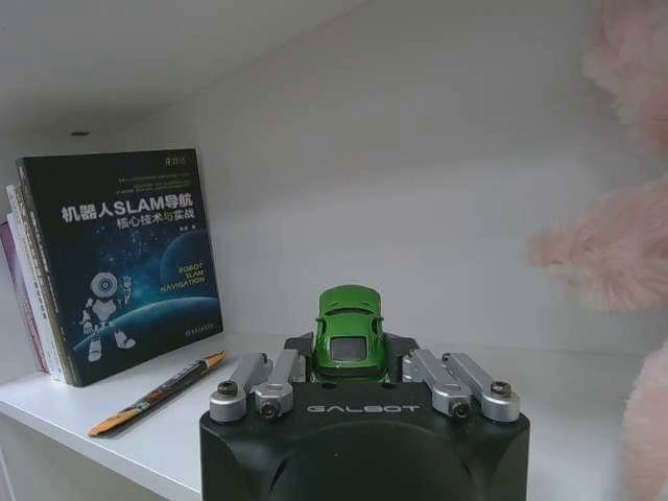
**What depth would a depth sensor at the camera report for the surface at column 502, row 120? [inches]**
12.3 inches.

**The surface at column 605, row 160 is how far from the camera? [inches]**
11.0 inches.

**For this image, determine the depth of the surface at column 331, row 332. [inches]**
7.3 inches.

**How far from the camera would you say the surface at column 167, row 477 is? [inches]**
10.2 inches.

